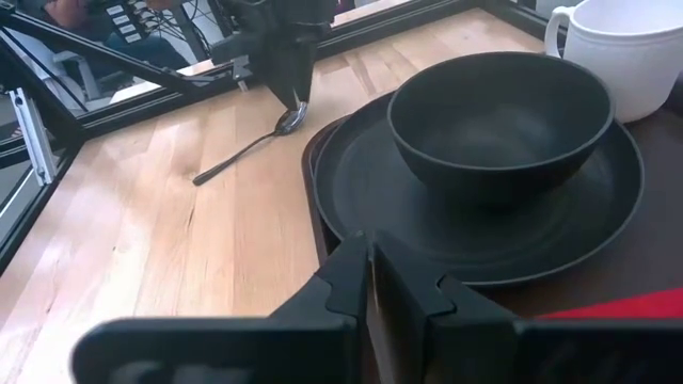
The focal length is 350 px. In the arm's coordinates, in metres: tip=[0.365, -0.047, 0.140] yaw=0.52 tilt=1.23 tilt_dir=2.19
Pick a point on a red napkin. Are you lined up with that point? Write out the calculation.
Red napkin: at (660, 304)
Where the gripper would land if it went straight down: below the image
Offset right in the image ≈ 0.144 m
Offset up in the image ≈ 0.038 m
Image right, in the arm's axes = (cos(yaw), sin(yaw)) = (cos(0.52), sin(0.52)) = (0.868, 0.497)
Image up, in the arm's axes = (-sin(yaw), cos(yaw)) = (-0.497, 0.868)
Move = offset right × image right + offset up × image up = 0.144 × (0.868, 0.497) + 0.038 × (-0.497, 0.868) = (0.106, 0.105) m
New position = tip + move = (0.365, -0.047) + (0.106, 0.105) = (0.471, 0.058) m
Length of the move = √(0.106² + 0.105²) = 0.149 m
Lined up (within 0.02 m)? 0.149 ≥ 0.02, so no
